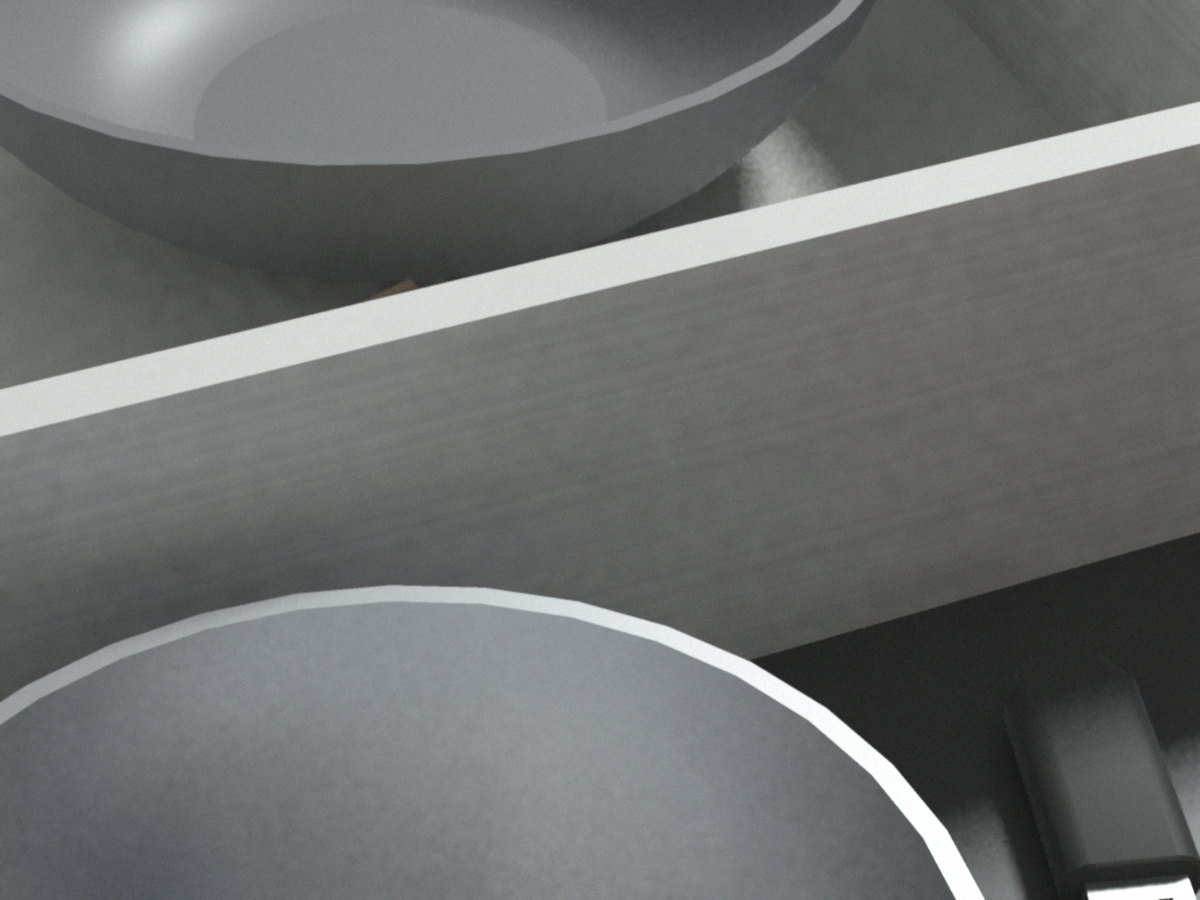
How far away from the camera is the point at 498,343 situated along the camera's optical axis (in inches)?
16.38

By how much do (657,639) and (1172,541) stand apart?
122mm

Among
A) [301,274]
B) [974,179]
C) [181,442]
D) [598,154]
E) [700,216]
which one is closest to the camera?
[181,442]

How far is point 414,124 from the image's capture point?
56.8 centimetres

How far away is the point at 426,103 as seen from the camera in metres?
0.573

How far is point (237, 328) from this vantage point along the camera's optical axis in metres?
0.529

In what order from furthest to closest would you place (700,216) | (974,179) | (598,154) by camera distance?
(700,216) → (598,154) → (974,179)

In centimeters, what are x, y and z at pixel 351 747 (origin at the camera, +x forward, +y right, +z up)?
(41.3, -3.2, -3.9)

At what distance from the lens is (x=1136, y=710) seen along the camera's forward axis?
0.449 m

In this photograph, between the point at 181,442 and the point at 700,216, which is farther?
the point at 700,216

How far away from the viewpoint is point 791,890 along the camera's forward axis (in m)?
0.396

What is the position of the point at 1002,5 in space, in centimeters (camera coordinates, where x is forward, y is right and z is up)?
(58.4, 7.4, 8.1)

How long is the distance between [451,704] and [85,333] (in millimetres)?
143

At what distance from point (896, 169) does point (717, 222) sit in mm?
141

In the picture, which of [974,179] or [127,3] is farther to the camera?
[127,3]

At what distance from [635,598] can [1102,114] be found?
0.504 ft

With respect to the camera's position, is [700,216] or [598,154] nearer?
[598,154]

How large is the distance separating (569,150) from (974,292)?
69 millimetres

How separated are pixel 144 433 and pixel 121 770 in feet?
0.140

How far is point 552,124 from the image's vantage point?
568 millimetres

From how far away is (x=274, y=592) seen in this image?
0.428m

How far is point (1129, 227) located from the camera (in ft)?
1.468

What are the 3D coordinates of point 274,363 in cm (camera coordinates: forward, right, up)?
(40.6, -4.1, 1.1)
